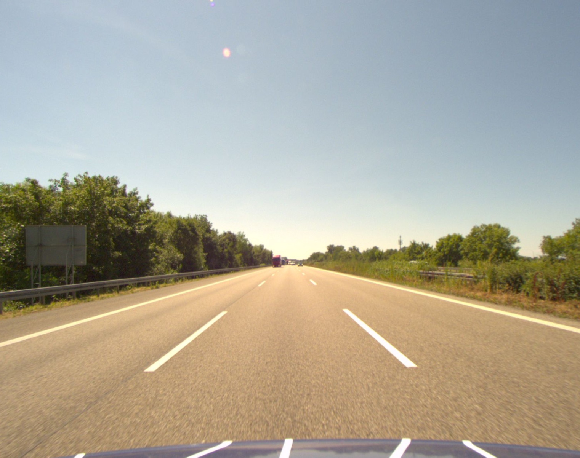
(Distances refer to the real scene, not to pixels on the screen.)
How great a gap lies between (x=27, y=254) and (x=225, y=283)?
12591 mm

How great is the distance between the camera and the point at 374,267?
3158 cm

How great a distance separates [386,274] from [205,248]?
121 ft

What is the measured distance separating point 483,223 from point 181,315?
61719 mm

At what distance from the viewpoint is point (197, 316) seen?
35.2 ft

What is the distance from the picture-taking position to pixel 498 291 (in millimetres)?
12313

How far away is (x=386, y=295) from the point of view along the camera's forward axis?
1536 centimetres

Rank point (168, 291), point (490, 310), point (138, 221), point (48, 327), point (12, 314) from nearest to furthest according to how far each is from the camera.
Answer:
point (48, 327)
point (490, 310)
point (12, 314)
point (168, 291)
point (138, 221)

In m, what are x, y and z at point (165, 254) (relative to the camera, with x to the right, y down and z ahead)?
(-14.01, 2.96, 38.79)

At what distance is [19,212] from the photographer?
2130 centimetres

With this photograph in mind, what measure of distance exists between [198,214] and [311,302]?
162ft

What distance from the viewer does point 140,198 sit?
107ft

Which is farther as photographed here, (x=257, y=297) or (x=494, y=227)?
(x=494, y=227)

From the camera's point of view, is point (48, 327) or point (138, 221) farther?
point (138, 221)

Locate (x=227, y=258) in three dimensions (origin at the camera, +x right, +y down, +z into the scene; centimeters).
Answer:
(-1225, 595, 6733)

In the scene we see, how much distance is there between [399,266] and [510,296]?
591 inches

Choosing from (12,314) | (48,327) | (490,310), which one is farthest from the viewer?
(12,314)

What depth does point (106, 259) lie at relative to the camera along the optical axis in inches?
987

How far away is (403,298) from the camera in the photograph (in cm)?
1415

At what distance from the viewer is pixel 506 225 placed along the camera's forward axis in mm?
67820

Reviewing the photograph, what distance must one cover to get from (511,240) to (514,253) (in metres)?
2.42

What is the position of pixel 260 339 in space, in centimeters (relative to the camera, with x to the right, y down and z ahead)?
(-63, 238, 720)
